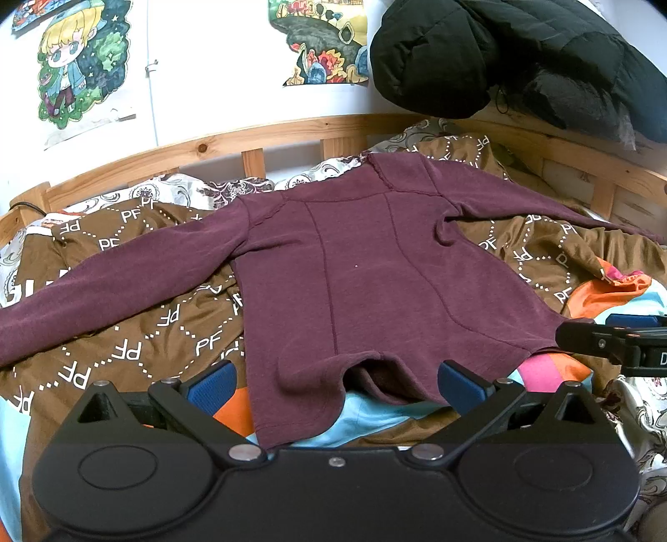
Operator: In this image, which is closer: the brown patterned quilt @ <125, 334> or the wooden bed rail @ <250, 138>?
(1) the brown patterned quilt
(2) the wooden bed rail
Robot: (1)
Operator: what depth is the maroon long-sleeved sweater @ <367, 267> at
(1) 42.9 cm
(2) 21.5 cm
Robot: (1)
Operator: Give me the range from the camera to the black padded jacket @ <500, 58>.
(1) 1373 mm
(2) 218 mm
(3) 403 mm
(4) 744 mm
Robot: (3)
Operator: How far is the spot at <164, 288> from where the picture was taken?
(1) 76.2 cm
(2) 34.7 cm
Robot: (2)
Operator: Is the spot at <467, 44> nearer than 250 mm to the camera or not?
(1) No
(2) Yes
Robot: (1)
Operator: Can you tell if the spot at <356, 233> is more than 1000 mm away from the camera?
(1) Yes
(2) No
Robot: (2)
